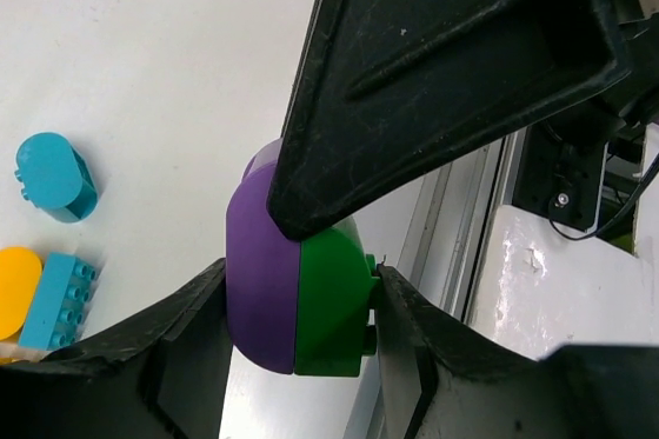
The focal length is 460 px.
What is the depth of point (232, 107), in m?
0.398
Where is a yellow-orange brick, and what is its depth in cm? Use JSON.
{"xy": [0, 288], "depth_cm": 30.0}
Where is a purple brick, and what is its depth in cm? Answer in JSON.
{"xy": [260, 288], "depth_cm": 12.2}
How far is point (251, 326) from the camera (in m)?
0.126
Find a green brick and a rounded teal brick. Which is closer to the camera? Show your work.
Green brick: pixel (331, 300), depth ≈ 12.3 cm
Rounded teal brick: pixel (54, 178), depth ≈ 32.9 cm
Depths: 12.3 < 32.9
Closer to the camera: green brick
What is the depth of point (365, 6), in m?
0.094
